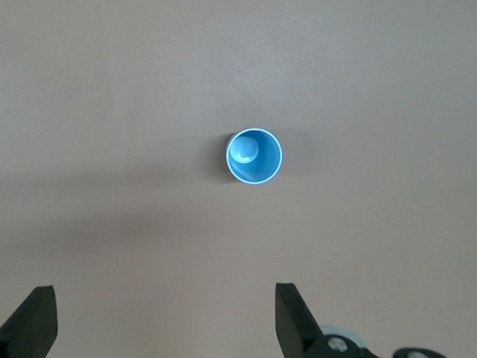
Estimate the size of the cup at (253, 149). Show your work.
Actual size ~ 8.9 cm
Edge pixels: (253, 128), (253, 183)
Size in the image = 183 - 128 = 55 px
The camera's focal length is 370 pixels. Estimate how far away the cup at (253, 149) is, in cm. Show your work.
Depth = focal length * actual size / size in the image = 370 * 8.9 / 55 = 59.9 cm
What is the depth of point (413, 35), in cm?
60.8
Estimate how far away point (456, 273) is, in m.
0.65
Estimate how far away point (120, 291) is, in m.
0.66
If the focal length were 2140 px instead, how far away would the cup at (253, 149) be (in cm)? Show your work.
Depth = focal length * actual size / size in the image = 2140 * 8.9 / 55 = 346.3 cm
